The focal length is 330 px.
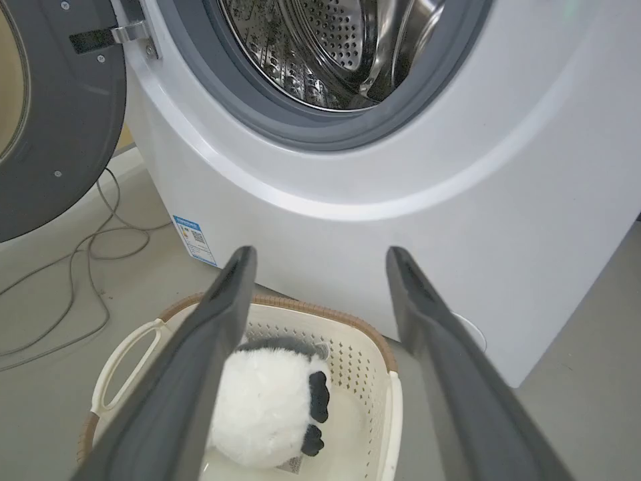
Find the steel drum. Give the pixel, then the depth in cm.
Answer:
[343,47], 64.4 cm

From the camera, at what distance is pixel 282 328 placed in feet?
1.372

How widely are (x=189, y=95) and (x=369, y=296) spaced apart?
0.351 m

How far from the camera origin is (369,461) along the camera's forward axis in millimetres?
353

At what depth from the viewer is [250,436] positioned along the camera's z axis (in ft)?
1.123

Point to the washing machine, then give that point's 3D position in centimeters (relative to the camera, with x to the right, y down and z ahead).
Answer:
(491,200), at (14.7, -3.4, 28.3)

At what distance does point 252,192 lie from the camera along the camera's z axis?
0.437 metres

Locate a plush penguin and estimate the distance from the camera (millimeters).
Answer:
(262, 415), 344 millimeters

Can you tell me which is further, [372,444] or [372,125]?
[372,444]

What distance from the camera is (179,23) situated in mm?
345

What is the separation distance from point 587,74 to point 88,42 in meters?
0.457

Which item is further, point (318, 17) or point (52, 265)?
point (52, 265)

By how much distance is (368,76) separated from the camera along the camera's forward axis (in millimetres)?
656

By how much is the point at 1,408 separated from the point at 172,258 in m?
0.372

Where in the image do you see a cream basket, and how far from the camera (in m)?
[315,312], 0.400 m

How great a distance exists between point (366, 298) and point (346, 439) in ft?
0.590

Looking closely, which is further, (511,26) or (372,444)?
(372,444)

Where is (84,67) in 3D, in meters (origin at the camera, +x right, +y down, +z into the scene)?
(-0.261, -0.192, 0.348)

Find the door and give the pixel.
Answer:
(77, 120)

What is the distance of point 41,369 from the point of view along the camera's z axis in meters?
0.538

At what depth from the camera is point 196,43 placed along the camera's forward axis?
1.174 feet

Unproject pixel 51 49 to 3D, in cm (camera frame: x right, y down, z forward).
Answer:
(-28.1, -20.1, 32.4)
